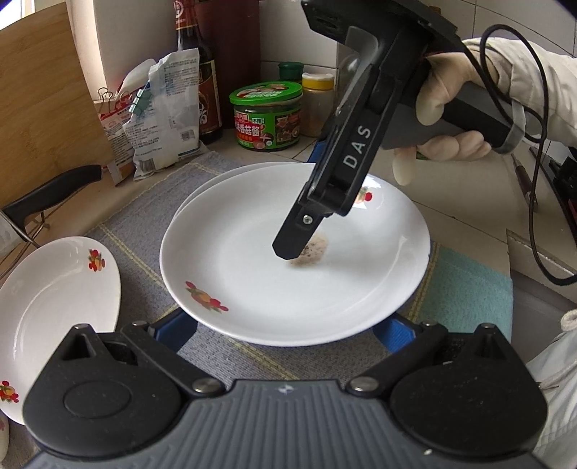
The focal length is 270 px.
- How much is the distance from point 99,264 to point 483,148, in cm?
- The straight-line distance between point 99,264 and point 483,148 is 32.4cm.
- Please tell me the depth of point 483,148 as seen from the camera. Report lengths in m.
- Point 483,148 has a depth from the camera of 0.149m.
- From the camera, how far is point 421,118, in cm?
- The z-distance from the camera to point 421,118 is 14.7cm.
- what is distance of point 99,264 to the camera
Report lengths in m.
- Point 99,264 appears at a camera distance of 0.195m.
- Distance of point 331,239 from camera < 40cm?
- Yep
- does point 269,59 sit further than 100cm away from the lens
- Nope
